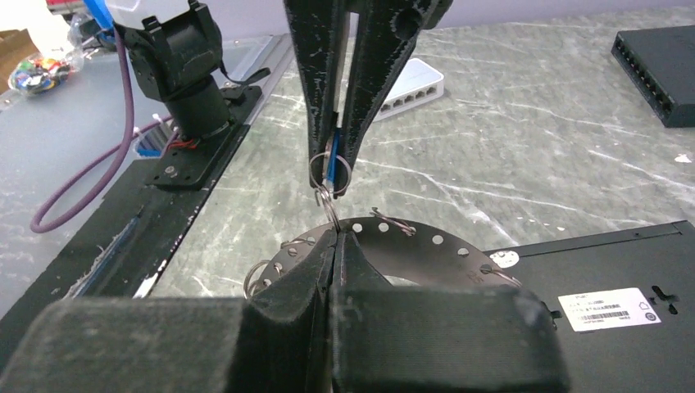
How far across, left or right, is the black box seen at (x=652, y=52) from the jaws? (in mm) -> 321 to the right
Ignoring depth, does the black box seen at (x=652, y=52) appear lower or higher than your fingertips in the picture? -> higher
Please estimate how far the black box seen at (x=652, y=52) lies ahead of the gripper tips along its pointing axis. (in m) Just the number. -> 0.27
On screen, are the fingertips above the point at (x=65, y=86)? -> no
